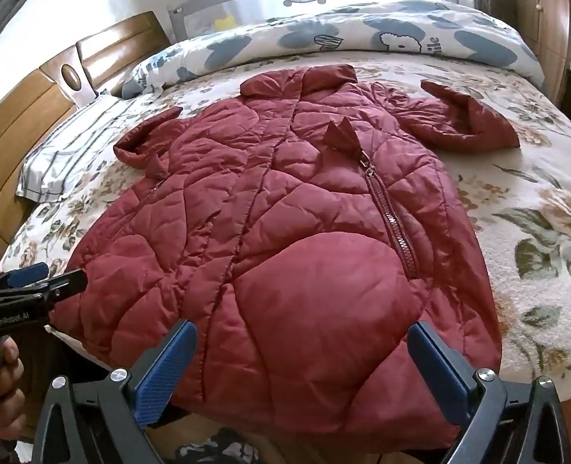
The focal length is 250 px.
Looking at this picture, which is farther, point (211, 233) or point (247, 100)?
point (247, 100)

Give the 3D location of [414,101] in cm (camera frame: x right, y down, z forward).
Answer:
(21.3, -22.5, 34.4)

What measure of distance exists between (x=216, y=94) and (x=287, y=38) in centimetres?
37.2

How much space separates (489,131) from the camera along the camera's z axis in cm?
25.6

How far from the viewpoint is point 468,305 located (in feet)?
0.448

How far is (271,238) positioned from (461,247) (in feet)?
0.530

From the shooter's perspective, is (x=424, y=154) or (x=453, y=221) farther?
(x=424, y=154)

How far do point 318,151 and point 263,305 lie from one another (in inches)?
8.41

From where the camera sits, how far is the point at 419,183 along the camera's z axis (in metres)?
0.227

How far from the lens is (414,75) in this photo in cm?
52.3

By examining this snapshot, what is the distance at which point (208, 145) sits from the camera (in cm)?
37.7

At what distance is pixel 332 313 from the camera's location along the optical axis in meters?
0.154

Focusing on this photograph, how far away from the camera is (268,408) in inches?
5.45

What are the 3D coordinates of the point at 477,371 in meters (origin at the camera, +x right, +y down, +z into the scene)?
(0.064, 0.046, 0.056)

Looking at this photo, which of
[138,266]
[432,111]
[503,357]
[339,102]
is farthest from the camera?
[339,102]

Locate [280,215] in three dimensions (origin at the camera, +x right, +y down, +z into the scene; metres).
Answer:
(-0.005, -0.015, 0.236)

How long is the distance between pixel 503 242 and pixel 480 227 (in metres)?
0.032

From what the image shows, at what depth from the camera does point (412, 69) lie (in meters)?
0.549

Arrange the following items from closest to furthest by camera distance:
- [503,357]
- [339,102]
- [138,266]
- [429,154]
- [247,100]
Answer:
[503,357] < [138,266] < [429,154] < [339,102] < [247,100]

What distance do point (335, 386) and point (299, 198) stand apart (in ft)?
0.569

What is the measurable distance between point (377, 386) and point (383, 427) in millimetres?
28

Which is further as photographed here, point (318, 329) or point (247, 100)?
point (247, 100)

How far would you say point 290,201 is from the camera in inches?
9.67
